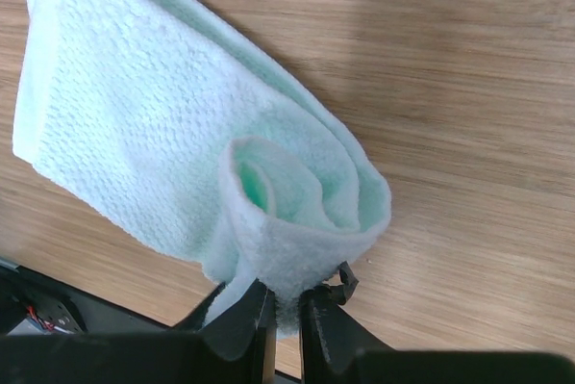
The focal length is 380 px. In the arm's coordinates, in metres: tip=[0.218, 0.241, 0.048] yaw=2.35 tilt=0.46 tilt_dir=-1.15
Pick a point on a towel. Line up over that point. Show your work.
Towel: pixel (154, 113)
Going straight down, the gripper lands at: (323, 222)
Offset right in the picture ~ -0.072 m
Offset up in the picture ~ 0.045 m
Picture right, in the arm's axes = (cos(yaw), sin(yaw)) = (cos(2.35), sin(2.35)) = (-0.703, 0.711)
Picture up, in the arm's axes = (-sin(yaw), cos(yaw)) = (-0.711, -0.703)
Move = offset right * picture right + offset up * picture up = -0.072 * (-0.703, 0.711) + 0.045 * (-0.711, -0.703) = (0.019, -0.083) m
Target = tip + move = (0.218, 0.241) + (0.019, -0.083) = (0.237, 0.158) m
Length of the move = sqrt(0.019**2 + (-0.083)**2) = 0.085 m
Lined up to begin with (within 0.02 m)? 0.085 >= 0.02, so no
